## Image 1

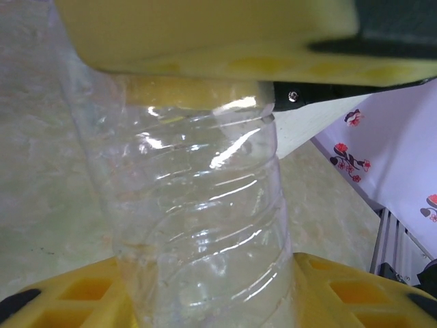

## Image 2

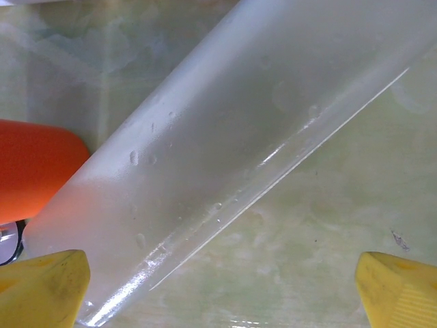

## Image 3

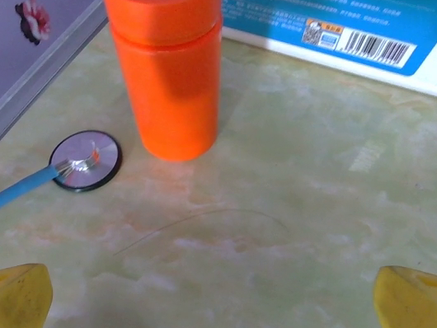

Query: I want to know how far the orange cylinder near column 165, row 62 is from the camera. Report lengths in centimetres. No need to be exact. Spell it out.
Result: fourteen centimetres
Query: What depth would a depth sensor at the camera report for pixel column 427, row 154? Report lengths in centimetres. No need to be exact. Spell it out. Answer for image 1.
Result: sixty-two centimetres
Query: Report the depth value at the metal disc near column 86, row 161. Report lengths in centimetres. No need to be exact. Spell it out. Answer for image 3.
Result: twenty centimetres
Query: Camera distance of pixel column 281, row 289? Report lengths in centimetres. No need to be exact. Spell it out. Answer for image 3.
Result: seventeen centimetres
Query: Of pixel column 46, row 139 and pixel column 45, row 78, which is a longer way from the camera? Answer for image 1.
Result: pixel column 45, row 78
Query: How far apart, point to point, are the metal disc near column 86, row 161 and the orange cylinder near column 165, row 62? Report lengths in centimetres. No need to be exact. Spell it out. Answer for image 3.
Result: nine centimetres
